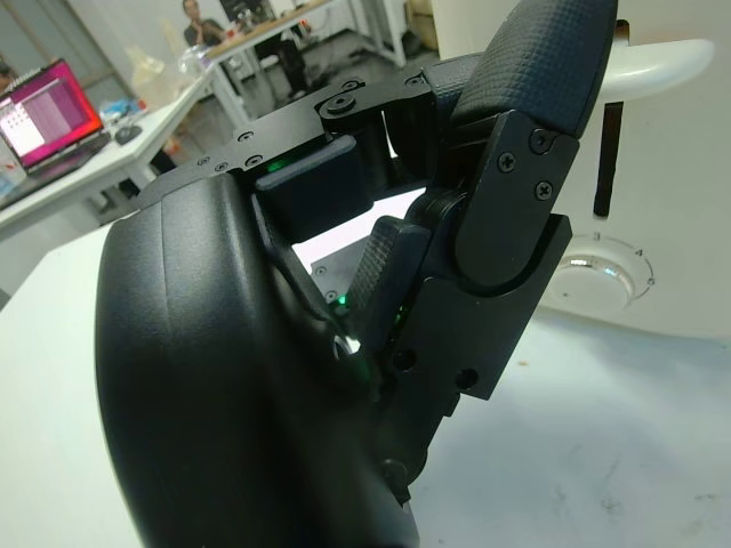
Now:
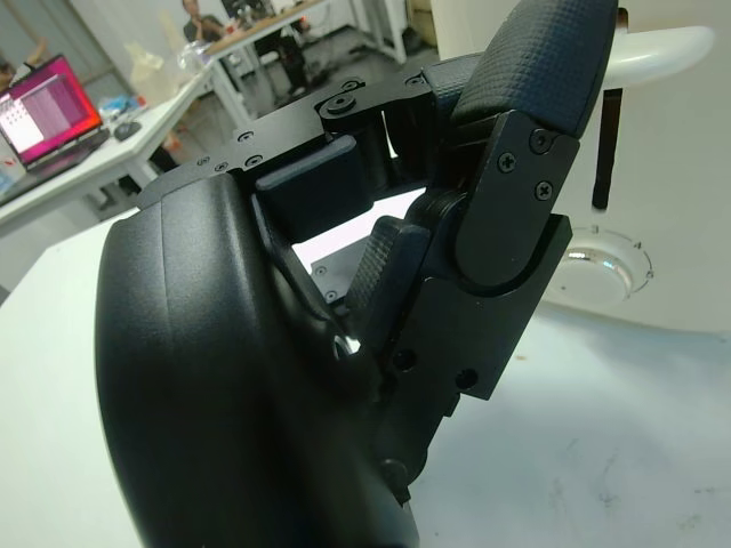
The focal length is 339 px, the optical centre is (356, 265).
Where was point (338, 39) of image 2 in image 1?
[338, 42]
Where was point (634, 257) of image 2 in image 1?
[635, 264]
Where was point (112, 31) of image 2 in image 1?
[113, 35]
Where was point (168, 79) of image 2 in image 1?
[169, 83]
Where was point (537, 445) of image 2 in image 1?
[539, 451]
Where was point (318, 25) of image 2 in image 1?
[318, 29]
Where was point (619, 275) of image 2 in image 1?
[621, 282]
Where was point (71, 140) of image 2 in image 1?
[72, 144]
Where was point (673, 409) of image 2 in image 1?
[674, 415]
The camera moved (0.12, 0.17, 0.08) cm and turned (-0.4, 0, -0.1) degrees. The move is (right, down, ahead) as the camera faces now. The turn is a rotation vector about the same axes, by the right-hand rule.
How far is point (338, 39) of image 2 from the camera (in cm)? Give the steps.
In image 1: (338, 42)
Lens distortion: small
Corrected for the turn = (338, 42) rotated by (0.4, 0, 0.1) degrees = (338, 39)
Disparity in x = 338 − 338 = 0 px, too small to triangulate
Depth ≈ 255.2 cm
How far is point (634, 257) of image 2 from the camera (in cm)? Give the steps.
In image 1: (635, 264)
Lens distortion: small
Corrected for the turn = (635, 264) rotated by (0.4, 0, 0.1) degrees = (635, 262)
Disparity in y = 262 − 257 = 5 px, too small to triangulate
Depth ≈ 11.8 cm
